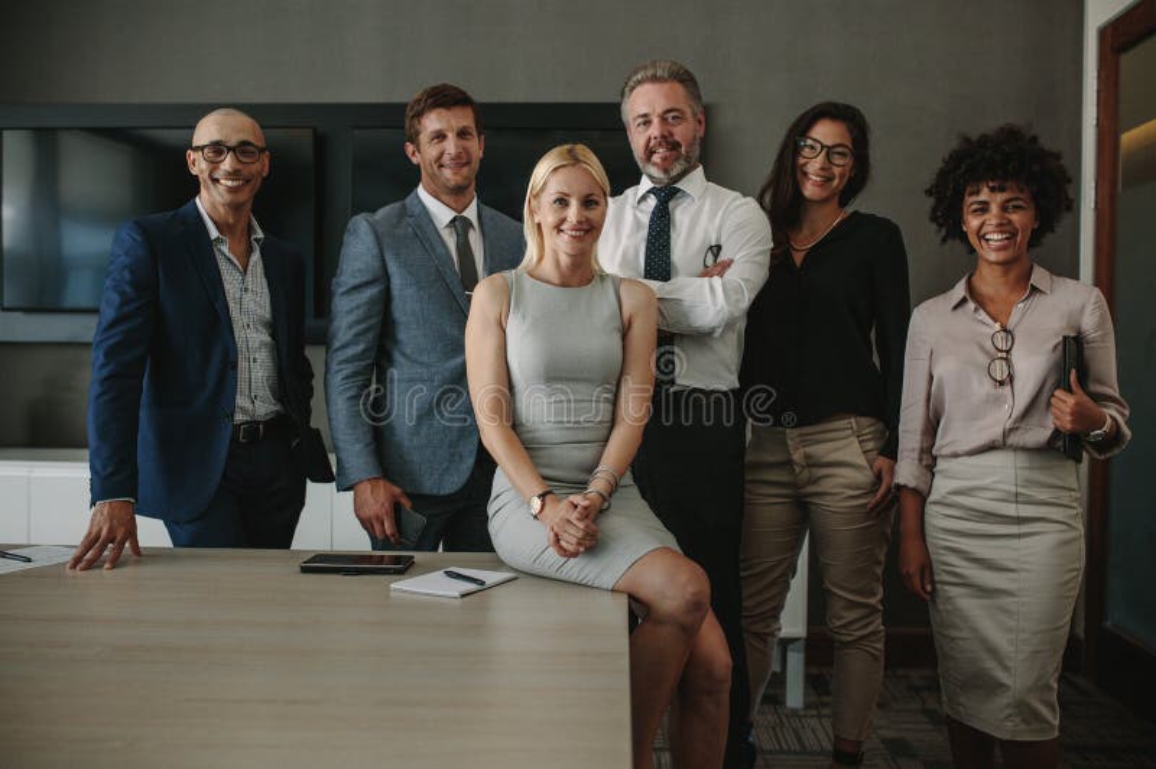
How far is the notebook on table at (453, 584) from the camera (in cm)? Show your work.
Edges: (392, 582), (506, 582)
Real span: about 19.0 cm
Apparent span = 506 - 392 = 114 px
Focal length: about 920 px
Distance = focal length * real span / apparent span = 920 * 19.0 / 114 = 153.3 cm
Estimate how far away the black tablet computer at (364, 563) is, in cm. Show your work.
Edges: (300, 563), (414, 563)
Real span: about 20.5 cm
Apparent span = 414 - 300 = 114 px
Distance = focal length * real span / apparent span = 920 * 20.5 / 114 = 165.4 cm
